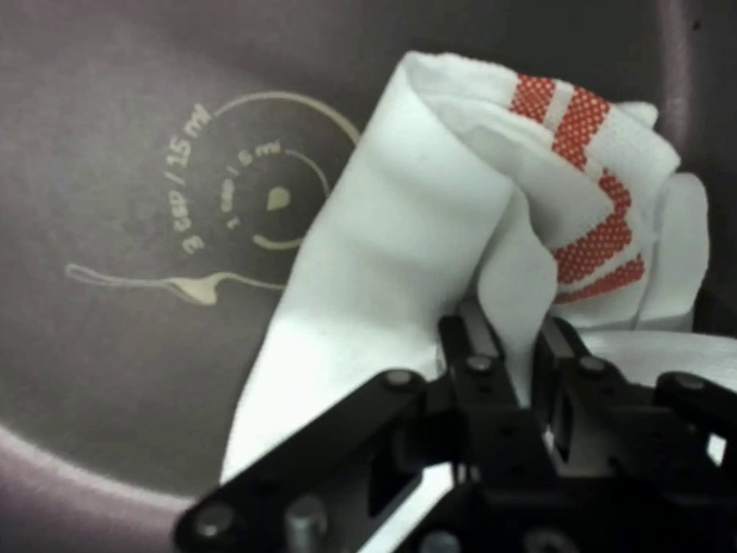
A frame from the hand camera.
- Which sits further from the lens, the surface at (376, 234) or the surface at (9, 487)?
- The surface at (9, 487)
- What's the camera depth reading for the white red-striped towel at pixel (402, 223)? (in cm)
- Approximately 15.9 centimeters
- Distance of the surface at (226, 487) from the lens? (in cm)
- Approximately 9.0 centimeters
- The surface at (28, 327) is further than the surface at (407, 53) by how much? (in cm)
- Approximately 2.8 centimeters
- In this picture, how far from the camera is the surface at (462, 132)? (in cm)
- Approximately 15.6 centimeters
- If I'm looking through this camera, how far away is the surface at (439, 143)? (in cm)
- Approximately 15.1 centimeters
- Between the white red-striped towel at pixel (402, 223) and the surface at (28, 327), what's the distance? (in cm)
- Approximately 11.7 centimeters
- Using depth, how far is the surface at (439, 143) from the surface at (376, 234)? (in cm)
- Approximately 3.1 centimeters
